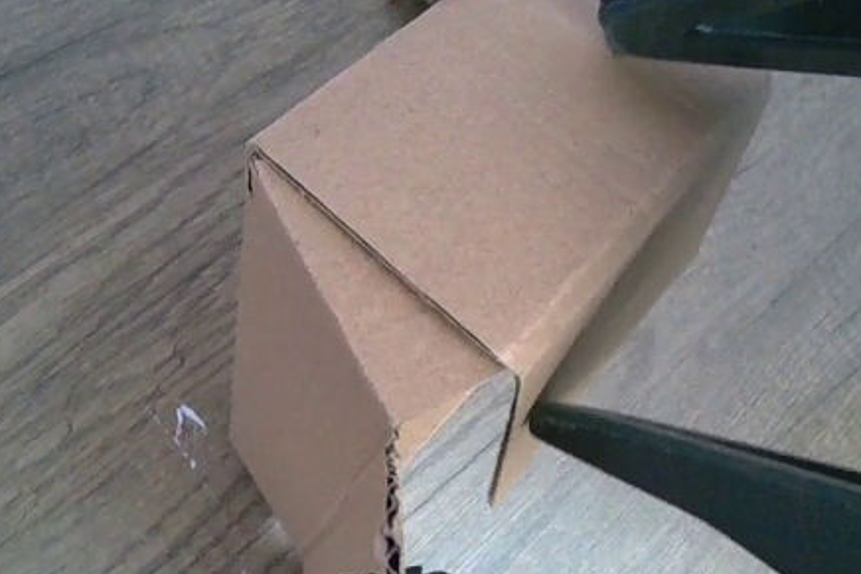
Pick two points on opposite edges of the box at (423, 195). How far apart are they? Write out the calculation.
Actual size ≈ 5.9 cm
Endpoints: (336, 77), (554, 372)
Size in the image = √((554 - 336)² + (372 - 77)²) = 367 px
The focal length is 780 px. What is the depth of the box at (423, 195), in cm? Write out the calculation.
Distance = focal length × actual size / size in the image = 780 × 5.9 / 367 = 12.5 cm
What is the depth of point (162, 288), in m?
0.289
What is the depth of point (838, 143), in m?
0.400
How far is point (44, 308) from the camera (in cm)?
27.6
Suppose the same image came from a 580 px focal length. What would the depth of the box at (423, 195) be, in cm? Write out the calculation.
Distance = focal length × actual size / size in the image = 580 × 5.9 / 367 = 9.3 cm
